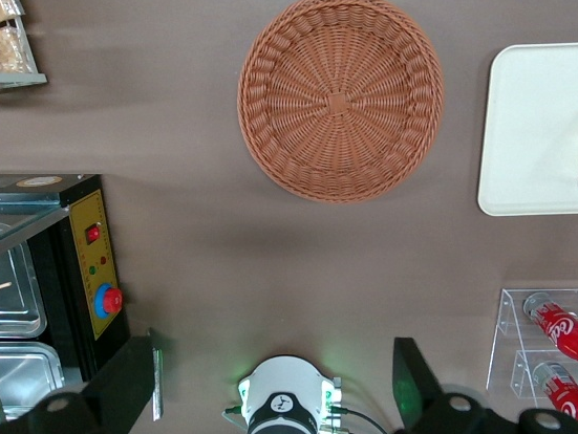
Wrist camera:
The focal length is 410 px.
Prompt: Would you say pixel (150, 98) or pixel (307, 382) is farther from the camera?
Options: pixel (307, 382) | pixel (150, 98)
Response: pixel (307, 382)

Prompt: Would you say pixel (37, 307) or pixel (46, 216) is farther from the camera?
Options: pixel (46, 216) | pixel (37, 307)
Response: pixel (37, 307)

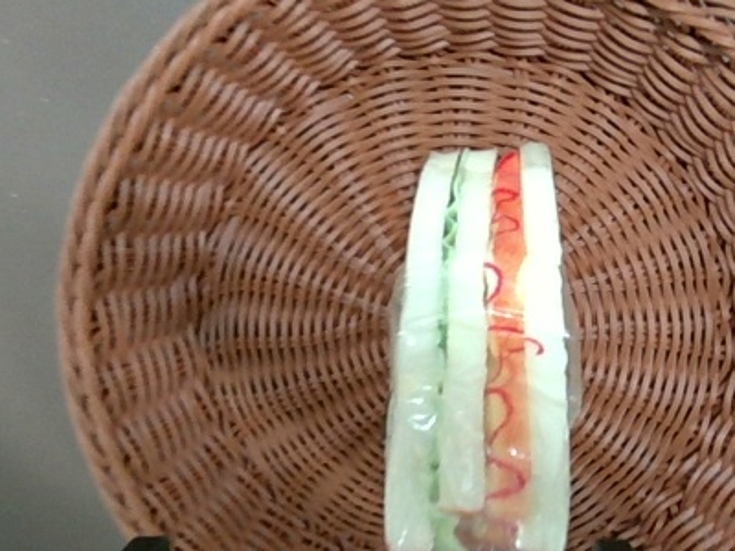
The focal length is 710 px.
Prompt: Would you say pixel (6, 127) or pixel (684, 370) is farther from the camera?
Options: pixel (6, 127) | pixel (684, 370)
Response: pixel (6, 127)

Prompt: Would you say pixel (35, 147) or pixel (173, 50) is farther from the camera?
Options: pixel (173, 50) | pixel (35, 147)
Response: pixel (35, 147)

